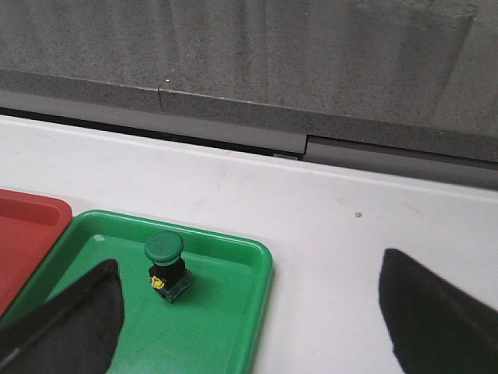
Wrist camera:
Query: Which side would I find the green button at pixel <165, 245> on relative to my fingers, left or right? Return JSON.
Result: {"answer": "left"}
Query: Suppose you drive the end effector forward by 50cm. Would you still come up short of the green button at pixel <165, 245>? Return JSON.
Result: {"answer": false}
